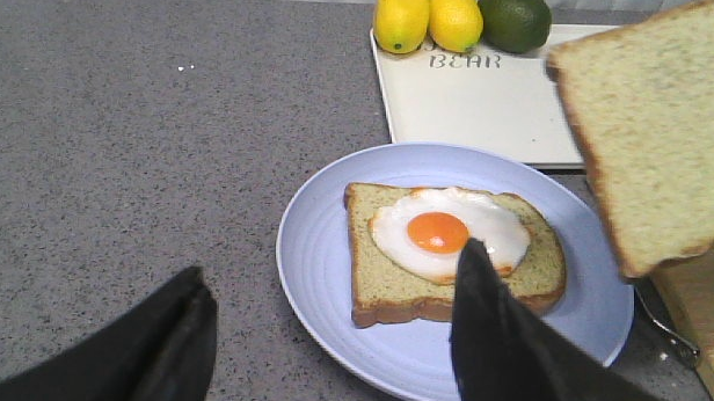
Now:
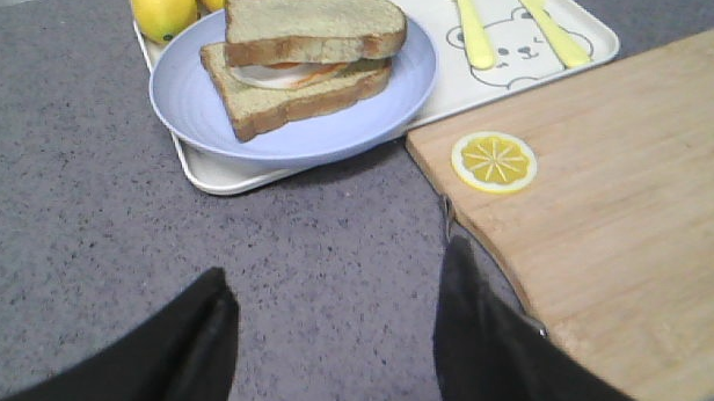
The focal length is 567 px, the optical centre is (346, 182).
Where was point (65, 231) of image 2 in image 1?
[288, 155]
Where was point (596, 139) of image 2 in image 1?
out of view
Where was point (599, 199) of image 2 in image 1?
out of view
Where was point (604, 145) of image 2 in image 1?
out of view
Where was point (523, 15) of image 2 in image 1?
out of view
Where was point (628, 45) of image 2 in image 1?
out of view
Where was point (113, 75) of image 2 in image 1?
[343, 64]
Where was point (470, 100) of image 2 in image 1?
hidden
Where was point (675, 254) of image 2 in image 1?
out of view
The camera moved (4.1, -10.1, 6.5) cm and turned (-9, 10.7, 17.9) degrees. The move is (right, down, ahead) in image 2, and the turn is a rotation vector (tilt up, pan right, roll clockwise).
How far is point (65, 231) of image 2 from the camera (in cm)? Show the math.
In image 1: (288, 155)
Lens distortion: small
Corrected for the turn = (288, 155) rotated by (9, -10.7, -17.9) degrees = (157, 100)
Parallax in y = 100 - 231 = -131 px
Pixels from centre = 100 - 182 = -82 px
Depth = (focal length * move down - pixels from centre * move ahead) / parallax = (567 * (-10.1) - (-82) * 6.5) / (-131) = (-5726.7 - (-533)) / (-131) = -5193.7 / (-131) = 39.6 cm
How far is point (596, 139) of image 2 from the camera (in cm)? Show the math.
In image 1: out of view, so can't triangulate
Depth by eye ≈ 40.9 cm
